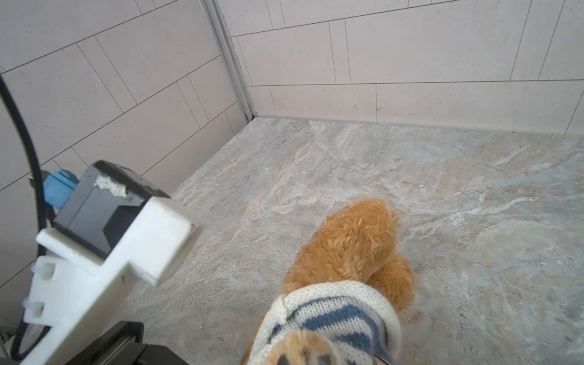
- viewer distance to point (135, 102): 62.8 centimeters
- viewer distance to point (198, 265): 44.3 centimeters
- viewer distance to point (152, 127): 65.9 centimeters
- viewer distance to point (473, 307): 29.0 centimeters
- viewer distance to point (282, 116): 82.1 centimeters
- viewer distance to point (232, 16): 72.3 centimeters
